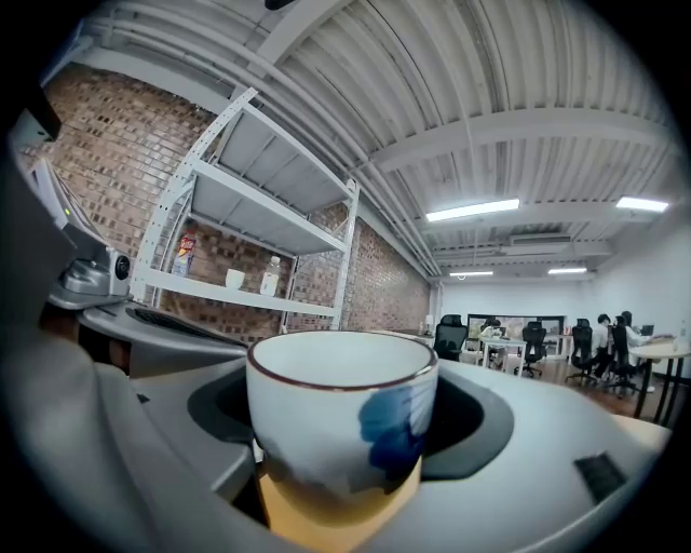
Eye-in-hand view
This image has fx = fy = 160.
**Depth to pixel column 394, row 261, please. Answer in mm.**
Around 2854 mm.

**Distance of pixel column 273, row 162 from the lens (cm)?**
It's 81.7 cm away.

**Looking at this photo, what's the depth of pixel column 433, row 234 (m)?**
Around 3.062 m.

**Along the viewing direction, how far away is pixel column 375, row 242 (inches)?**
Approximately 93.3 in.

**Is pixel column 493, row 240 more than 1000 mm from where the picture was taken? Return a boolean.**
True

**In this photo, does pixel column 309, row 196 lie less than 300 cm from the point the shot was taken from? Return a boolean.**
True

